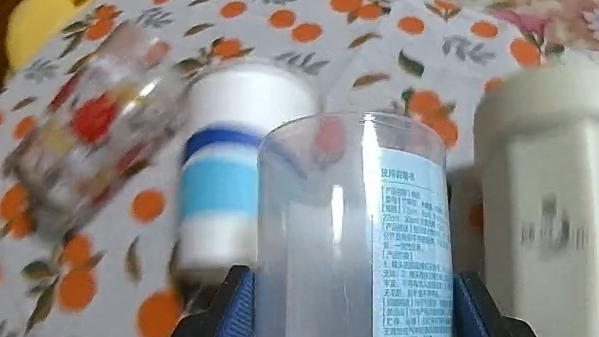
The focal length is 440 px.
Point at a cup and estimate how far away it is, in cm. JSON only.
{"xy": [355, 261], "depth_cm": 9.6}
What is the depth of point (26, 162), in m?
0.182
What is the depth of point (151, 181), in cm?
23.2
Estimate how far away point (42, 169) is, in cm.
18.3
